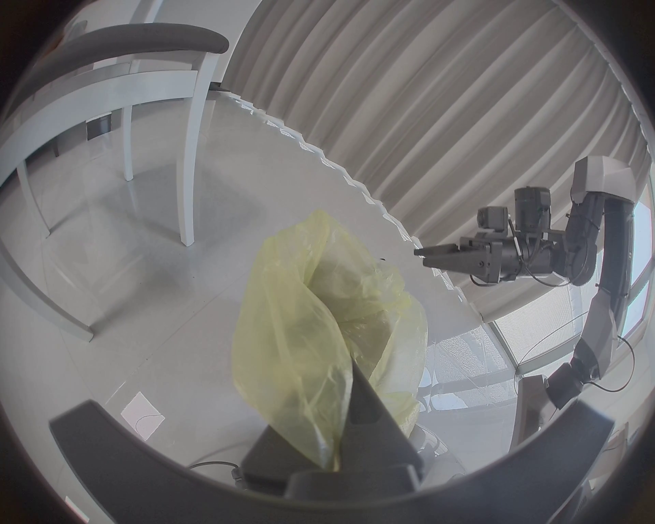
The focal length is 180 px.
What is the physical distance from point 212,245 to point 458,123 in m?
1.377

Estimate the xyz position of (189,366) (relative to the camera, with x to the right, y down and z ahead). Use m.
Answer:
(-0.278, 0.206, 0.265)

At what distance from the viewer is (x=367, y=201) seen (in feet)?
3.867

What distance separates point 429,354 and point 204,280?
0.879 m

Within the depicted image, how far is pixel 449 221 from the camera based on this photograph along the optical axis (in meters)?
1.056

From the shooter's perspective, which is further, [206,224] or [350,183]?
[350,183]

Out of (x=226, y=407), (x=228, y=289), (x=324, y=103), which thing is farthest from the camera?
(x=324, y=103)

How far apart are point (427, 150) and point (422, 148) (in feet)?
0.146

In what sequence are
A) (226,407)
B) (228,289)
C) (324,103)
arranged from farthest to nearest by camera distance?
(324,103), (228,289), (226,407)

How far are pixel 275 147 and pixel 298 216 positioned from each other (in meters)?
0.623

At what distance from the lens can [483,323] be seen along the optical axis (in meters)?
1.250

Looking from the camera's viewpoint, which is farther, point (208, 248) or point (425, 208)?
point (425, 208)

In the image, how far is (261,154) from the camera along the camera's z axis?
2.681 feet

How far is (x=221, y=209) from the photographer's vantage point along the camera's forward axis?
0.509 metres

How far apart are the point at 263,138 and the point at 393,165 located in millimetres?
854

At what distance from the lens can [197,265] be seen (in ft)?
1.255

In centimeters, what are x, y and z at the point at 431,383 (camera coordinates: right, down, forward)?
(42.6, 49.7, 58.1)

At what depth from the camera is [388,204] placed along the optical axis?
47.18 inches

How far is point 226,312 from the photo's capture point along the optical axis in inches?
14.50

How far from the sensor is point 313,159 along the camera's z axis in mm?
1132

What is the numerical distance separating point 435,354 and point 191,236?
1019 mm

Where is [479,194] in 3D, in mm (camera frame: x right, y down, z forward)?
(962, -439, 873)

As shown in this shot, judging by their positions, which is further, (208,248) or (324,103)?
(324,103)
